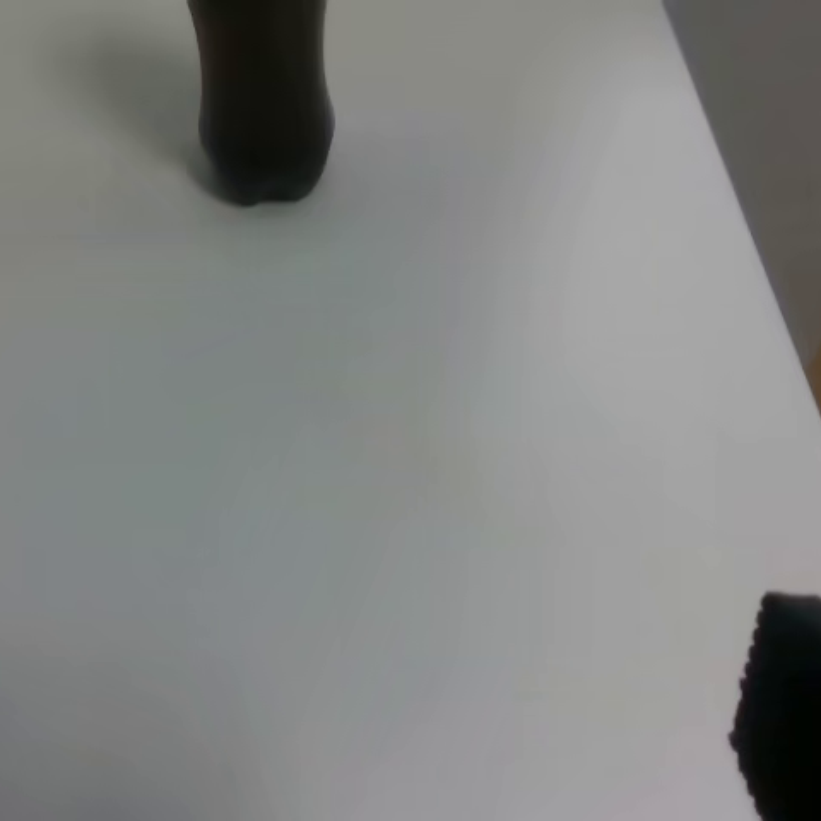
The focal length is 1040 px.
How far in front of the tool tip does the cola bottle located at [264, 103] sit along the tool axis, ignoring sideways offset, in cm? roughly 36.6 cm
